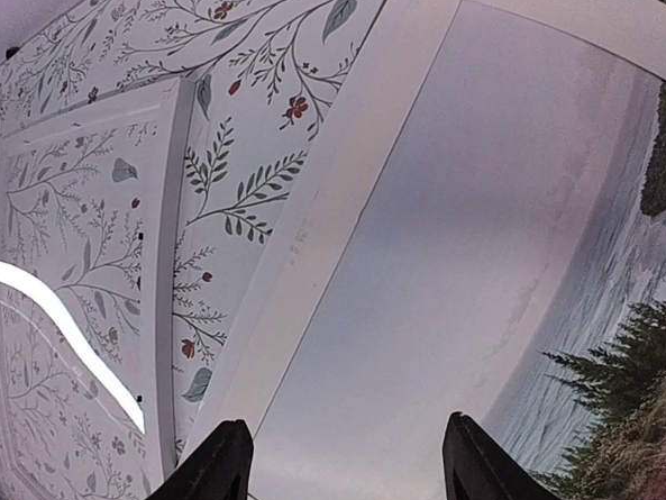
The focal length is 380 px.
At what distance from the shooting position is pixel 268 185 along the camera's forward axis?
19.8cm

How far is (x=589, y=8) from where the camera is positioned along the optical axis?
0.449ft

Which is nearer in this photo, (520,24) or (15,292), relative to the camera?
(520,24)

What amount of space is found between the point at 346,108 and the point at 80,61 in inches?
11.74

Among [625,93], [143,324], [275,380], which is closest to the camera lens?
[625,93]

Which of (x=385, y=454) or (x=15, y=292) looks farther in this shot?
(x=15, y=292)

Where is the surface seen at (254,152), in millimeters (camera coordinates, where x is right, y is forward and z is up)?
(-43, 203, 53)

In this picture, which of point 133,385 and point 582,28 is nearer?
point 582,28

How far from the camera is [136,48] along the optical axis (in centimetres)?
25.2

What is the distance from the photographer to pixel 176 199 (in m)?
0.222

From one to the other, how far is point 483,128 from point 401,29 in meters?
0.069

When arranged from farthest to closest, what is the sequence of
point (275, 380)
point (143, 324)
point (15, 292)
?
point (15, 292) > point (143, 324) > point (275, 380)

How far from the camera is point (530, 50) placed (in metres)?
0.149

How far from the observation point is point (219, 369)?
0.205 meters

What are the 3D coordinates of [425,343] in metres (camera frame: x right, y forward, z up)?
(0.041, 0.165, -0.042)

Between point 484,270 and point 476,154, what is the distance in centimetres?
5.1

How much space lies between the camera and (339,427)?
0.178m

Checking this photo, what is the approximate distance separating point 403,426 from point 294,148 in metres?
0.148

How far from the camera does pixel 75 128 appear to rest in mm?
276

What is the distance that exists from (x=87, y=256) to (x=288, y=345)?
0.619 ft

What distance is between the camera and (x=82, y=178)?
0.876ft

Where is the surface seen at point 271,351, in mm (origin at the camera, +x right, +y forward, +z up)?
(-32, 193, -52)

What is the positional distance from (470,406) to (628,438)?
8.3 centimetres
